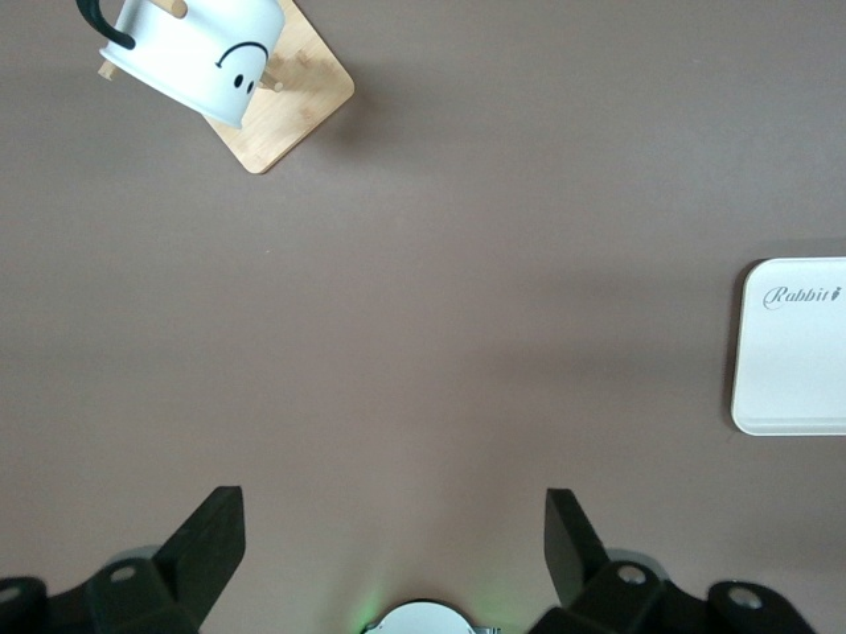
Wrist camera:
- Q: in the gripper's own frame, how should the end effector translate to align with the cup @ x=198, y=54 in centimeters? Format: JSON Count left and up as positive.
- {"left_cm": 13.2, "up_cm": 21.5}
- Still short of the cup @ x=198, y=54 after the jaws advance 40 cm straight ahead? Format: JSON
- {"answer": false}
